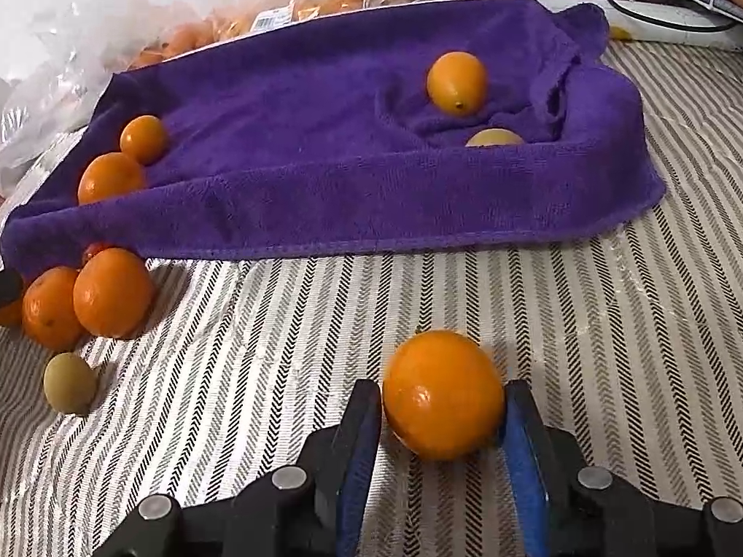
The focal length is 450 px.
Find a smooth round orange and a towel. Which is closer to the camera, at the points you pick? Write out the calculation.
Smooth round orange: pixel (439, 387), depth ≈ 10.5 cm
Towel: pixel (310, 140), depth ≈ 22.9 cm
Comparison: 10.5 < 22.9
Closer to the camera: smooth round orange
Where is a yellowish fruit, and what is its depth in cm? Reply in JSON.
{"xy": [71, 380], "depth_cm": 13.2}
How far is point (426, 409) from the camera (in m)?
0.103
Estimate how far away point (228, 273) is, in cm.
17.9
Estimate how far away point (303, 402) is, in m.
0.135
